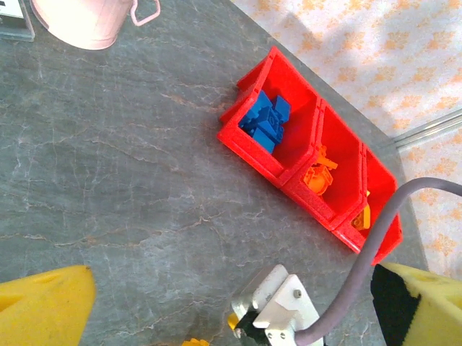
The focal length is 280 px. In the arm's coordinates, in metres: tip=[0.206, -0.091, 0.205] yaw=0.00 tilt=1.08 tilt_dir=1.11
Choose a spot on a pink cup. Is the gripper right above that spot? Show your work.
Pink cup: pixel (87, 24)
Going straight down, the gripper lands at: (79, 299)
Offset right in the picture: about -0.056 m, ignoring height (the point only appears right of the landing spot because of the viewpoint)
Offset up in the picture: about 0.258 m
Picture right, in the arm's axes = (cos(yaw), sin(yaw)) = (cos(0.00), sin(0.00)) = (1.000, 0.000)
Picture up, in the arm's axes = (-sin(yaw), cos(yaw)) = (0.000, 1.000)
Move = offset right * picture right + offset up * picture up = -0.056 * (1.000, 0.000) + 0.258 * (0.000, 1.000) = (-0.056, 0.258) m
New position = tip + move = (0.206, -0.091) + (-0.056, 0.258) = (0.150, 0.167) m
Distance to move = sqrt((-0.056)^2 + 0.258^2) = 0.264 m
Lined up (within 0.02 m)? 0.264 >= 0.02, so no
